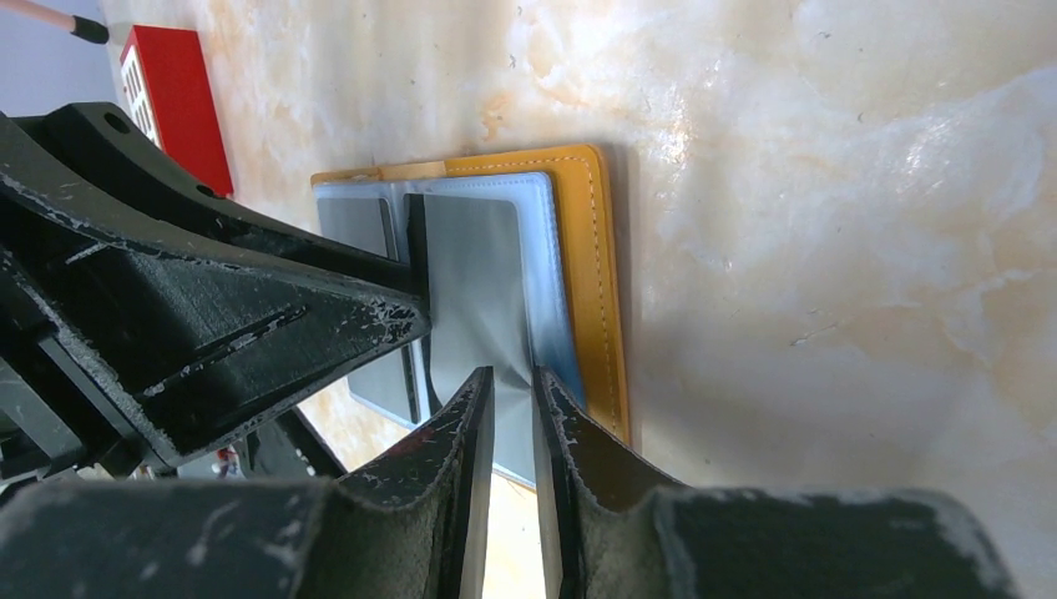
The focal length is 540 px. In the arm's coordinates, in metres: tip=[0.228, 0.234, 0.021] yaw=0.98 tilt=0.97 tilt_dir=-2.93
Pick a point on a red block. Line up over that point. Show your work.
Red block: pixel (163, 65)
Where the gripper would land: (526, 373)
Error right in the image ~ -0.283 m
Error up in the image ~ 0.110 m
Image right, in the arm's axes = (cos(yaw), sin(yaw)) = (cos(0.98), sin(0.98)) = (0.557, 0.830)
Image up, in the arm's axes = (-sin(yaw), cos(yaw)) = (-0.830, 0.557)
Move = error right * image right + error up * image up = -0.283 * (0.557, 0.830) + 0.110 * (-0.830, 0.557) = (-0.249, -0.174) m
New position = tip + move = (0.228, 0.234) + (-0.249, -0.174) = (-0.021, 0.060) m
Length of the move = sqrt((-0.249)**2 + (-0.174)**2) = 0.304 m
Lined up to begin with (within 0.02 m)? 0.304 >= 0.02, so no
